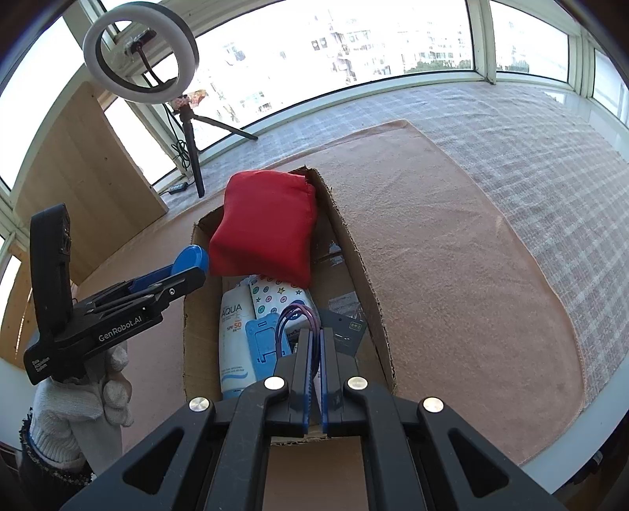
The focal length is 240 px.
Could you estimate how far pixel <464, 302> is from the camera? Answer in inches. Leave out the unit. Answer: 7.7
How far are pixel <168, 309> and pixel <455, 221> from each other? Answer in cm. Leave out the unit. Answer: 40.1
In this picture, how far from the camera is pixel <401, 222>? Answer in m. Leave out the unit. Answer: 0.261
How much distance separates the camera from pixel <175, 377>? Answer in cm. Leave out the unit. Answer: 25.5
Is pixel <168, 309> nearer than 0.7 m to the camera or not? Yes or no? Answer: yes
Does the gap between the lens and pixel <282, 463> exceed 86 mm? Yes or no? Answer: yes
